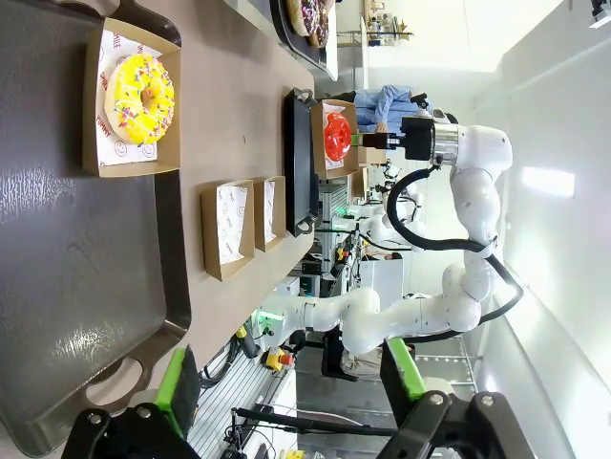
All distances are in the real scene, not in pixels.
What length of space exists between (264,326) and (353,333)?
292 millimetres

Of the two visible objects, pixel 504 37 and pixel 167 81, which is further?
pixel 504 37

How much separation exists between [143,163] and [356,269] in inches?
113.93

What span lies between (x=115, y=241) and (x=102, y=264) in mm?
29

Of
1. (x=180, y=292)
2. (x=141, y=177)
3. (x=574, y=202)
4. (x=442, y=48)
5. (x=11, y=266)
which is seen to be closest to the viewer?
(x=11, y=266)

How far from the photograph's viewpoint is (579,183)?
2165 mm

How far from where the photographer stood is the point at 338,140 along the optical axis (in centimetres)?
64.3

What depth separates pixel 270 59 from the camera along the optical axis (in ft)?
2.38

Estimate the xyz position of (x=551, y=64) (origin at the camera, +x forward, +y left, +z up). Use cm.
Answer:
(240.8, -243.2, 165.7)

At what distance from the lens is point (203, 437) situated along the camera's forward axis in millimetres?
758

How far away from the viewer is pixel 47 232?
238mm

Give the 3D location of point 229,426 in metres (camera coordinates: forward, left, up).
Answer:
(0.909, 0.208, -0.566)

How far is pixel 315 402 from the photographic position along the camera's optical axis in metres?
4.33

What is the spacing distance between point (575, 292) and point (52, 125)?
314.5 cm

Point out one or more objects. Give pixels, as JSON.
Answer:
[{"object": "yellow-iced donut", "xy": [142, 94]}]

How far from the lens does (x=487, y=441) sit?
76mm

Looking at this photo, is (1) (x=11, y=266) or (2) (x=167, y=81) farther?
(2) (x=167, y=81)

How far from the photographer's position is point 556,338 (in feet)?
7.65
